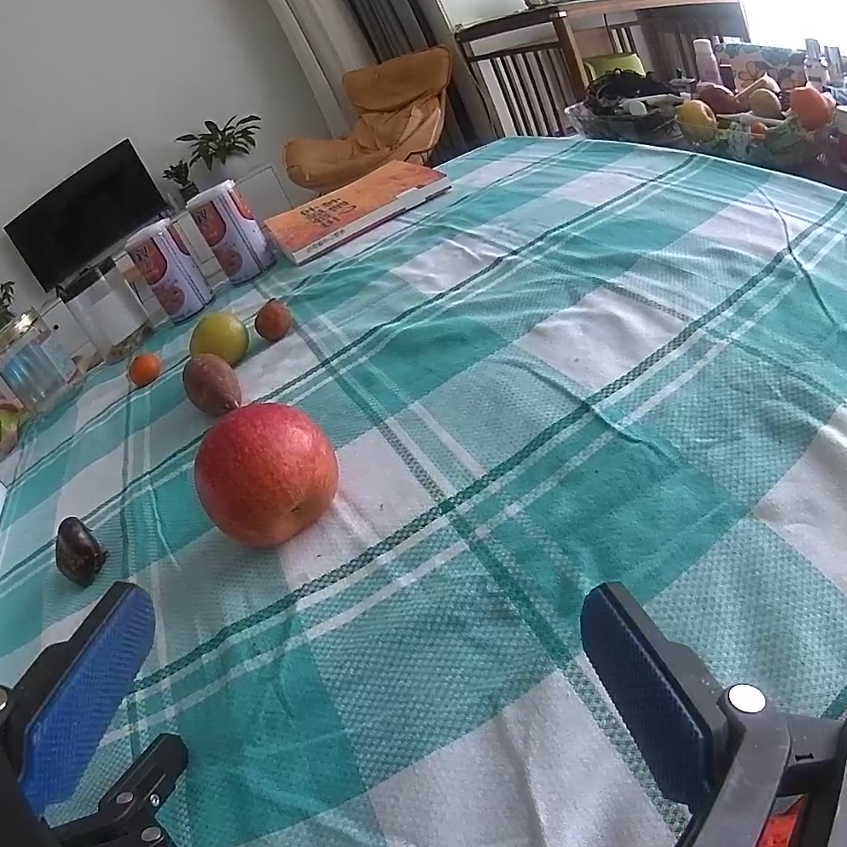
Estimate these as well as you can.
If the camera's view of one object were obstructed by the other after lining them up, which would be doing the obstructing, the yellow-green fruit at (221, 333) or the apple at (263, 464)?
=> the apple
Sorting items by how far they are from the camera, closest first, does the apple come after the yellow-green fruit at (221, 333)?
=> no
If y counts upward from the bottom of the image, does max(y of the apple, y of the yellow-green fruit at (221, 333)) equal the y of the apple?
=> no
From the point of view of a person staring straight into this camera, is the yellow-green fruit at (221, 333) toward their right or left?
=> right
